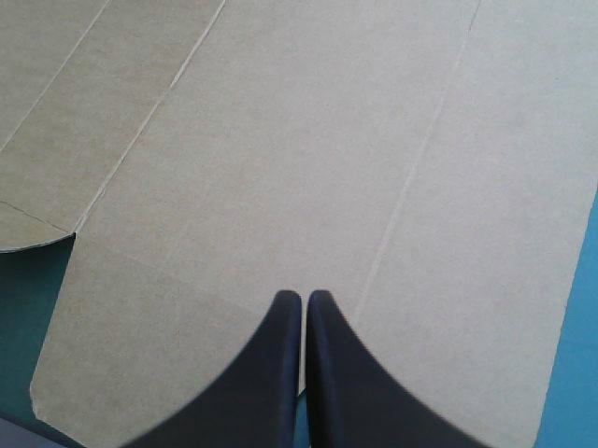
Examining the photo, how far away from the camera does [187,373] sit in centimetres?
25.7

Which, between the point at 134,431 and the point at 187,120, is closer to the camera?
the point at 134,431

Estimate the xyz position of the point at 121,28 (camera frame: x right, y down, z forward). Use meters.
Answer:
(-0.138, -0.136, 0.363)

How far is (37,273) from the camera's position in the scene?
291mm

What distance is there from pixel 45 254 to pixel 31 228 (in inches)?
0.88

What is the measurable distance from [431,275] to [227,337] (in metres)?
0.120

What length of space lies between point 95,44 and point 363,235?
25.6 centimetres

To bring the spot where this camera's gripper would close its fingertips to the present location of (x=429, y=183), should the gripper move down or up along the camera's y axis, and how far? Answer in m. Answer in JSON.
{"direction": "up", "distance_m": 0.044}

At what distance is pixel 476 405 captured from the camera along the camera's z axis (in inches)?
9.17

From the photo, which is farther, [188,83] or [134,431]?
[188,83]

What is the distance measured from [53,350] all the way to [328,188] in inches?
7.41

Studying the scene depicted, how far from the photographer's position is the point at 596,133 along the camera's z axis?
11.04 inches

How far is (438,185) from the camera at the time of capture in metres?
0.281

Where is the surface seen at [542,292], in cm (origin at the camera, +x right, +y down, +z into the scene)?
(13.1, 4.8, 25.0)

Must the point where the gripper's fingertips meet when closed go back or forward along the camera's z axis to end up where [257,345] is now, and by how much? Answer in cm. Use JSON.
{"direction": "back", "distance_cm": 3.3}

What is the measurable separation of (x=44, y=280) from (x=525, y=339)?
280 millimetres

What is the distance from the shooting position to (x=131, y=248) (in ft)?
0.951

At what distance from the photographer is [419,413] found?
0.069 metres

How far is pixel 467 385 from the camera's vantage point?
0.777 ft

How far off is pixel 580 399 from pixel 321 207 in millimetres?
165

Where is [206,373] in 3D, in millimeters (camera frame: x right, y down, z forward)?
(-50, 94, 255)

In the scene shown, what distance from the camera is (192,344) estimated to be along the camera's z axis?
26.2cm

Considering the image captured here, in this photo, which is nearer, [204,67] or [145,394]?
[145,394]

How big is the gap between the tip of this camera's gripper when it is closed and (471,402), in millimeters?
156

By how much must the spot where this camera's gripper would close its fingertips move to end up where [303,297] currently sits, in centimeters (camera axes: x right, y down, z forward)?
(0.2, 2.2, 14.2)
